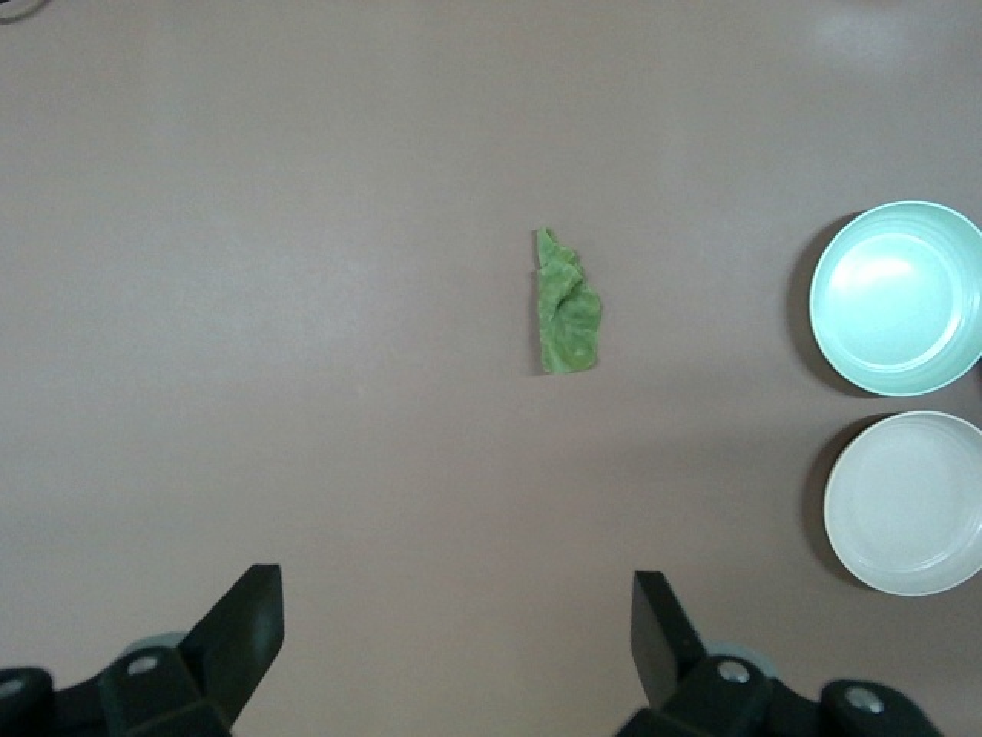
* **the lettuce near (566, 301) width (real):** 66 mm
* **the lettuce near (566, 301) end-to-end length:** 127 mm
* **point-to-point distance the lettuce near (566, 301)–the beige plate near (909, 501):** 428 mm
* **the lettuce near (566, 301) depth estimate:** 612 mm
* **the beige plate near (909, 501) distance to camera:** 634 mm
